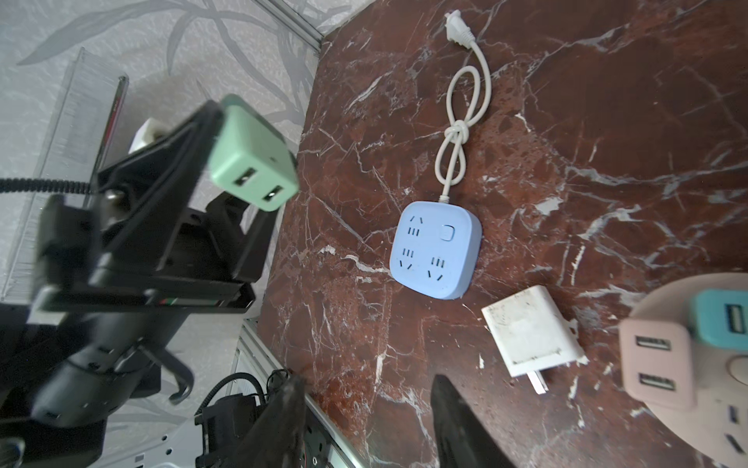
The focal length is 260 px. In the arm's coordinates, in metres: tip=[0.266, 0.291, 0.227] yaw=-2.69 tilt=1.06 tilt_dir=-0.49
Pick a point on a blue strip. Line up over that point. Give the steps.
Blue strip: pixel (435, 249)
Spot straight below the gripper: (524, 351)
Gap right in the picture ≈ -0.071 m
Gap up in the picture ≈ 0.096 m
Picture right, in the arm's axes = (cos(yaw), sin(yaw)) = (cos(-2.69), sin(-2.69)) = (-0.900, -0.436)
Picture up, in the arm's axes = (-sin(yaw), cos(yaw)) = (0.436, -0.900)
Move = gap right * picture right + gap up * picture up = -0.071 * (-0.900, -0.436) + 0.096 * (0.436, -0.900) = (0.106, -0.055) m
New position = tip + move = (0.266, 0.291) + (0.106, -0.055) = (0.372, 0.236) m
Distance to move = sqrt(0.106^2 + (-0.055)^2) = 0.119 m
Lined up already (within 0.02 m)? 0.119 >= 0.02, so no
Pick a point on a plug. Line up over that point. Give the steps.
Plug: pixel (250, 158)
Spot straight below the gripper: (524, 351)
Gap right in the picture ≈ -0.036 m
Gap up in the picture ≈ 0.089 m
Picture right, in the arm's axes = (cos(yaw), sin(yaw)) = (cos(-2.69), sin(-2.69)) = (-0.900, -0.436)
Picture up, in the arm's axes = (-sin(yaw), cos(yaw)) = (0.436, -0.900)
Move = gap right * picture right + gap up * picture up = -0.036 * (-0.900, -0.436) + 0.089 * (0.436, -0.900) = (0.071, -0.064) m
New position = tip + move = (0.266, 0.291) + (0.071, -0.064) = (0.337, 0.227) m
Distance to move = sqrt(0.071^2 + (-0.064)^2) = 0.096 m
Lined up already (within 0.02 m)? 0.096 >= 0.02, so no
